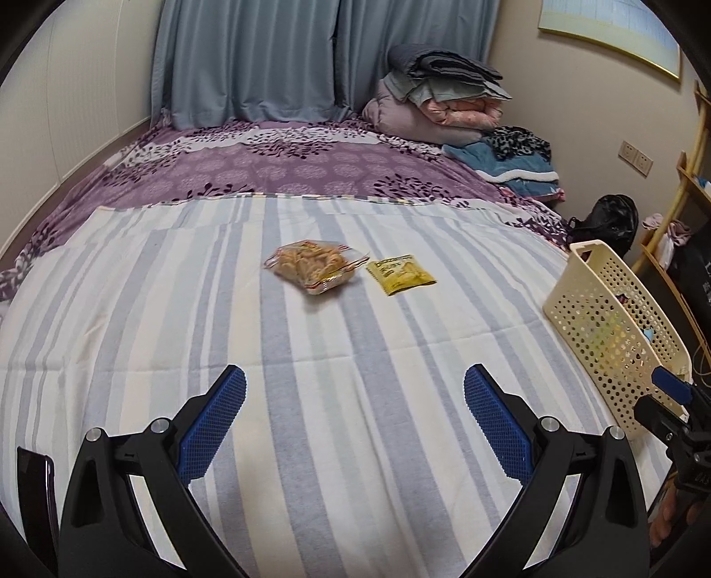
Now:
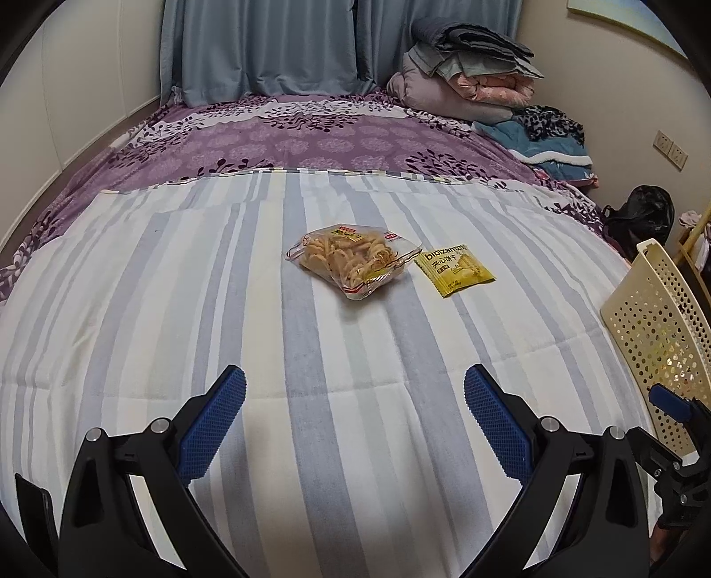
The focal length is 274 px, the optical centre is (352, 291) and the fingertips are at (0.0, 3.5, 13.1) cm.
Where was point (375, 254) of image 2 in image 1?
[330, 261]
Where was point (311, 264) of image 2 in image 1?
[283, 271]
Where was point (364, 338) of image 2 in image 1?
[322, 324]
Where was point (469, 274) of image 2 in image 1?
[410, 277]
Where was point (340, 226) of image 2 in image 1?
[306, 241]
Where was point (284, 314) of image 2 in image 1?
[261, 309]
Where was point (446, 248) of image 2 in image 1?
[393, 257]
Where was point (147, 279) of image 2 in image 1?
[150, 284]
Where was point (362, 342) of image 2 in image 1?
[320, 327]
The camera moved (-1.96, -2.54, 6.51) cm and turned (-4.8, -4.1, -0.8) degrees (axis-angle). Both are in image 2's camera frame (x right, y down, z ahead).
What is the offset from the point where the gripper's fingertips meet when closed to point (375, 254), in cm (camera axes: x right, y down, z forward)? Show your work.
Match in image 1: (330, 261)
Lens distortion: small
Without the rotation = (330, 261) rotated by (4.8, 4.1, 0.8) degrees = (350, 237)
Parallax in x = 350 - 375 = -25 px
Pixels from centre = 350 - 352 = -2 px
Depth = (focal length * move right - pixels from centre * move ahead) / parallax = (274 * (-1.96) - (-2) * 6.51) / (-25) = (-537.04 - (-13.02)) / (-25) = -524.02 / (-25) = 21.0 cm
Right of the camera = (x - centre x) * depth / focal length = (375 - 352) * 21.0 / 274 = 1.8 cm
Down from the camera = (y - centre y) * depth / focal length = (254 - 291) * 21.0 / 274 = -2.8 cm
Offset = (right, down, depth) - fingertips = (1.8, -2.8, 21.0) - (0.0, 3.5, 13.1) = (1.8, -6.3, 7.9) cm
Between the fingers? no
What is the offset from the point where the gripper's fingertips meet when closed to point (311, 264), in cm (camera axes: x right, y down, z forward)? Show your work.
Match in image 1: (283, 271)
Lens distortion: small
Without the rotation = (283, 271) rotated by (4.8, 4.1, 0.8) degrees = (303, 247)
Parallax in y = 247 - 264 = -17 px
Pixels from centre = 247 - 291 = -44 px
Depth = (focal length * move down - pixels from centre * move ahead) / parallax = (274 * (-2.54) - (-44) * 6.51) / (-17) = (-695.96 - (-286.44)) / (-17) = -409.52 / (-17) = 24.1 cm
Right of the camera = (x - centre x) * depth / focal length = (311 - 352) * 24.1 / 274 = -3.6 cm
Down from the camera = (y - centre y) * depth / focal length = (264 - 291) * 24.1 / 274 = -2.4 cm
Offset = (right, down, depth) - fingertips = (-3.6, -2.4, 24.1) - (0.0, 3.5, 13.1) = (-3.6, -5.9, 11.0) cm
Between the fingers? no
